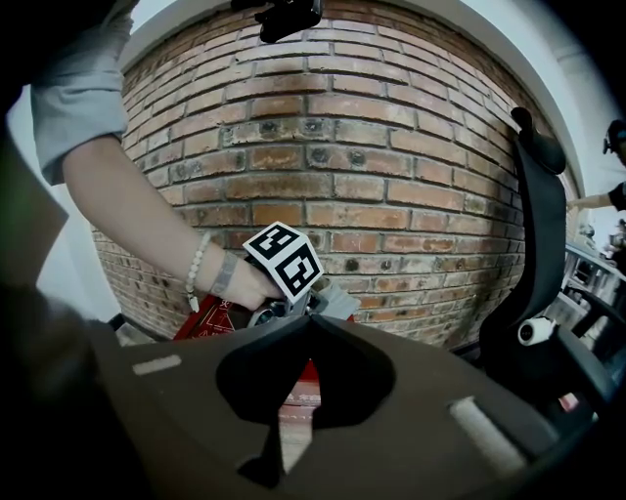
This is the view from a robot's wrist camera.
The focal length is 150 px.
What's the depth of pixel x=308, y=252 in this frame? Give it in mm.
186
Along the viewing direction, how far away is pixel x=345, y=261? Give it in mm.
348
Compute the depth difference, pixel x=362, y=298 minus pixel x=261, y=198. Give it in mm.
80
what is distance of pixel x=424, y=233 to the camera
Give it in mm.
321
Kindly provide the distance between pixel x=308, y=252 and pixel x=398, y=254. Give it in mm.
267
